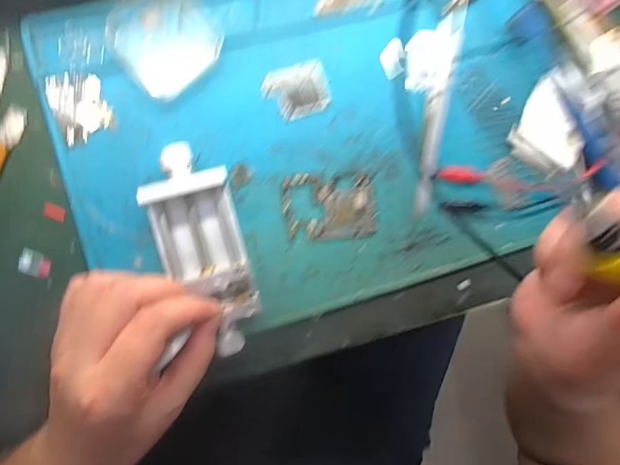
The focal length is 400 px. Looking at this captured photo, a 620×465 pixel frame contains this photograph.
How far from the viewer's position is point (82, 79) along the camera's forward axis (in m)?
0.27

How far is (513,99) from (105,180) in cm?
32.1

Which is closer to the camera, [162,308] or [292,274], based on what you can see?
[162,308]

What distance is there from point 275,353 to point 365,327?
0.233 feet

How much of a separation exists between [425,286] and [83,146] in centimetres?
27.2

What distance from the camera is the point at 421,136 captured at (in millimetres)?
317

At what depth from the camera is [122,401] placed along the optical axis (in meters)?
0.19

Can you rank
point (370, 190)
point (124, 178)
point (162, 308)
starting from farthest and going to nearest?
1. point (370, 190)
2. point (124, 178)
3. point (162, 308)

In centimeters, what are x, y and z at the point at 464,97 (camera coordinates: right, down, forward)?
(12.2, -10.7, 33.0)

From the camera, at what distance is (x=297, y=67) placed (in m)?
0.29

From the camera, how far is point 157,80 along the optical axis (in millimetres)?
277

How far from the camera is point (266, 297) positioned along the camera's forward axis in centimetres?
29.2

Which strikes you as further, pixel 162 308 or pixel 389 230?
pixel 389 230

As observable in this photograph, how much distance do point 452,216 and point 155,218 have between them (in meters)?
0.22

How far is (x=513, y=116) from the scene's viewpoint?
1.102ft

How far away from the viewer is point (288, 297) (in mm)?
296

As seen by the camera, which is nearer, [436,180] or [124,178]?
[124,178]

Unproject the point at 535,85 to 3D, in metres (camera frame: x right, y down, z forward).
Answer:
(0.179, -0.117, 0.335)

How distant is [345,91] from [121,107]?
0.16m

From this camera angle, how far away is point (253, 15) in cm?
29.2

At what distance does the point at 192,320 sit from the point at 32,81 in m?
0.20

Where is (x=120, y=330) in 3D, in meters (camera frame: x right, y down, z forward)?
(-0.098, 0.051, 0.200)

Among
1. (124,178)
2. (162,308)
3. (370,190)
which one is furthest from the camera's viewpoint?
(370,190)
